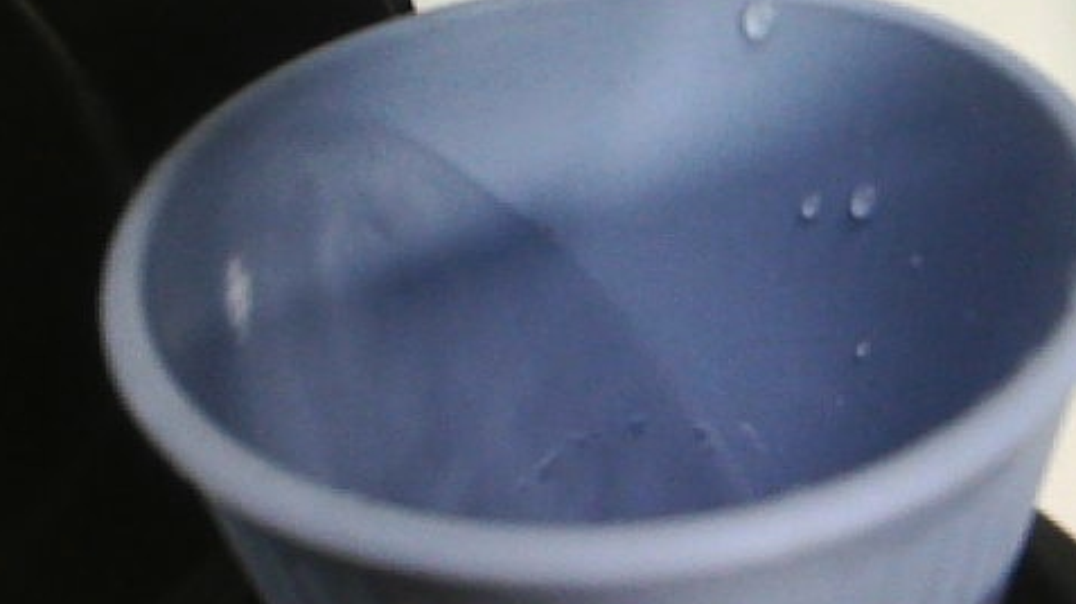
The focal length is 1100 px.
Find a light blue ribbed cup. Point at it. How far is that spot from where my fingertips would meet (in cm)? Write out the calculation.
Where the fingertips would meet: at (653, 579), depth ≈ 11.7 cm
Light blue ribbed cup: at (605, 348), depth ≈ 15.5 cm
Forward = object depth − fingertip depth = 15.5 − 11.7 = 3.8 cm
Right of the fingertips ≈ -0.6 cm
Down from the fingertips ≈ -2.2 cm
Straight-line distance = √(forward² + right² + down²) = √(3.8² + (-0.6)² + (-2.2)²) = 4.4 cm
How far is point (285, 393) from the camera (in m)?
0.121
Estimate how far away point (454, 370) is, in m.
0.144
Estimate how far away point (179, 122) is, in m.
0.227
